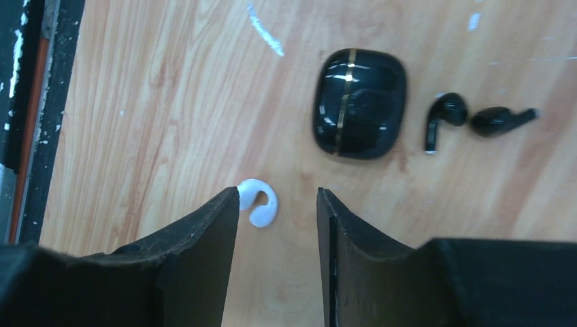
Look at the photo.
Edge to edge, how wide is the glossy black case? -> 1.6 inches
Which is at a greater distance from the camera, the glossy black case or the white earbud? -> The white earbud
